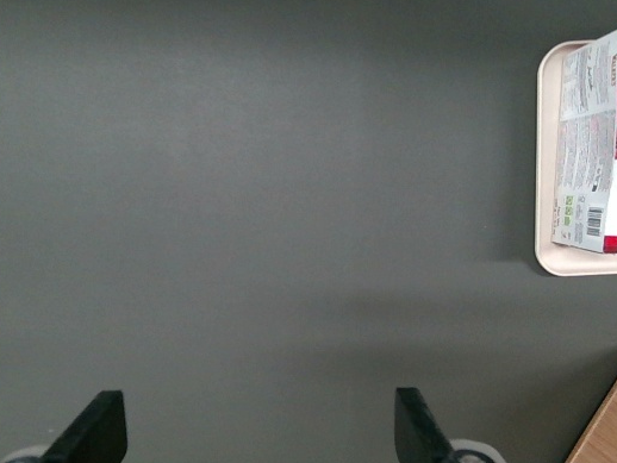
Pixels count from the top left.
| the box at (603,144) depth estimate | 47.1 centimetres. |
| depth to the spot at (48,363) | 56.1 centimetres. |
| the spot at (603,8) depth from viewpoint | 53.7 centimetres. |
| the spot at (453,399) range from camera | 57.6 centimetres. |
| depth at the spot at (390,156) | 54.7 centimetres. |
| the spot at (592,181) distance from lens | 48.7 centimetres. |
